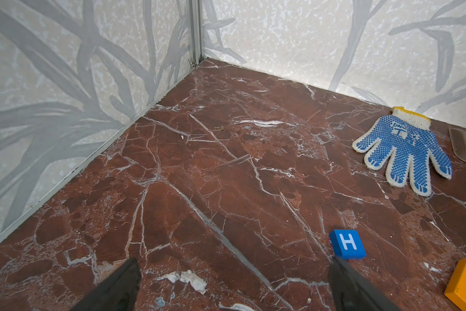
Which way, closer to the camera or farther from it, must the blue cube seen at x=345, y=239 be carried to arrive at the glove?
Farther.
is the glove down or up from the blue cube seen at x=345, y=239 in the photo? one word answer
Up.
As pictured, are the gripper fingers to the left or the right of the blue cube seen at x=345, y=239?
Left.
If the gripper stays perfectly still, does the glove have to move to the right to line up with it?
No.
